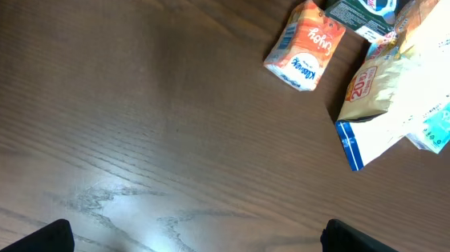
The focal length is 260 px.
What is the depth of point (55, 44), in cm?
24.6
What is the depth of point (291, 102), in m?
0.289
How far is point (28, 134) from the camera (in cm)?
25.4
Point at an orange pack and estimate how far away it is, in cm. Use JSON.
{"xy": [297, 59], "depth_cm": 24.6}
